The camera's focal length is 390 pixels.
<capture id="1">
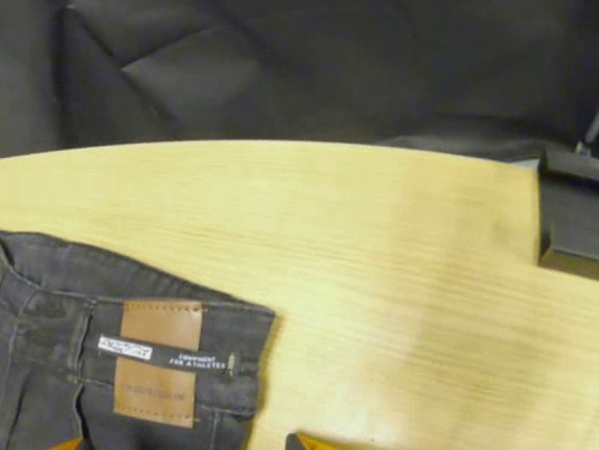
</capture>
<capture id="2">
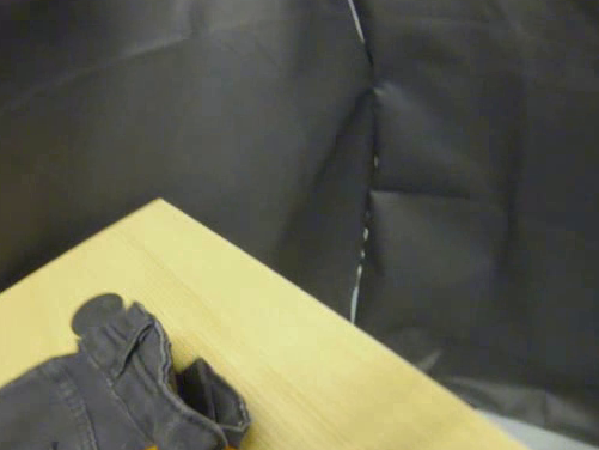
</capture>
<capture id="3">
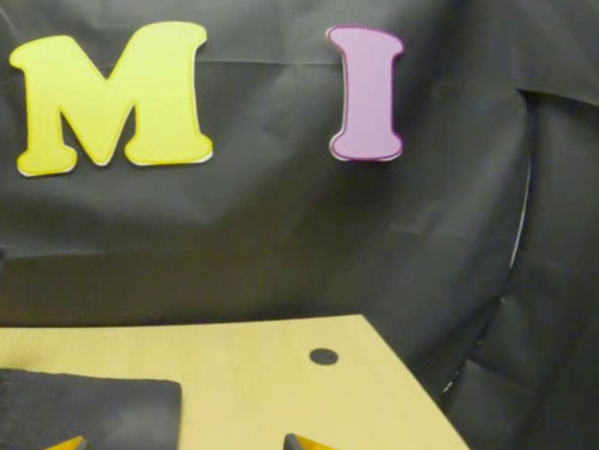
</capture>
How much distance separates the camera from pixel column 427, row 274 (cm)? 87.5 centimetres
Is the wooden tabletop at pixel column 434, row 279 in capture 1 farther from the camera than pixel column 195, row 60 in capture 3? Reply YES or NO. NO
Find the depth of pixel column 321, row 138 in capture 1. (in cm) 98.1 centimetres
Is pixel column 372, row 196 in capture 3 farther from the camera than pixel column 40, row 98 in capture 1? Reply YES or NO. YES
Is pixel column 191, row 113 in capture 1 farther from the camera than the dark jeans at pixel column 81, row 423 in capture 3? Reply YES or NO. YES
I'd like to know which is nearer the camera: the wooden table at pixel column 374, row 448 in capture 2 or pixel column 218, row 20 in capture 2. the wooden table at pixel column 374, row 448 in capture 2
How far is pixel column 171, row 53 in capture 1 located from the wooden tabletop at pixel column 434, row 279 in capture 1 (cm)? 76.3 centimetres
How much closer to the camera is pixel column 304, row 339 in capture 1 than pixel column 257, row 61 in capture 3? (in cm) 50.0 centimetres
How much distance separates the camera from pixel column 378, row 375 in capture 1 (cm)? 14.8 centimetres
